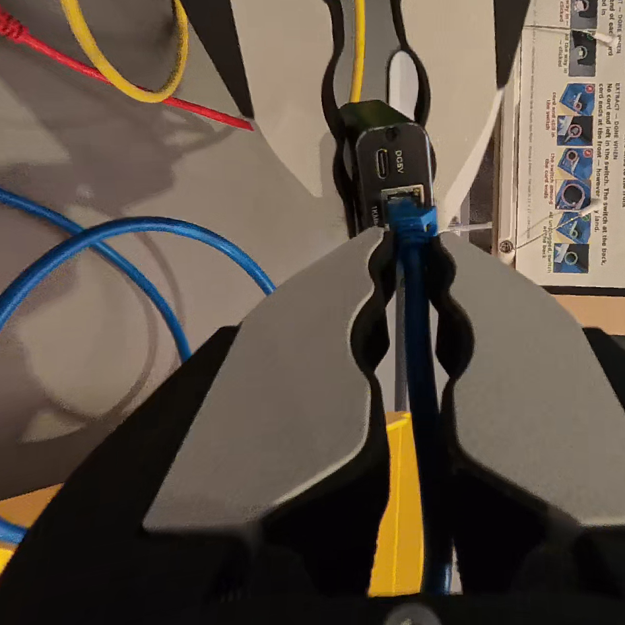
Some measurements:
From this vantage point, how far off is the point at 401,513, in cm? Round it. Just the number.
45
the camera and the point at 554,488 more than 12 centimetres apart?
No.
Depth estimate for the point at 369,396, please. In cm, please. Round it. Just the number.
8
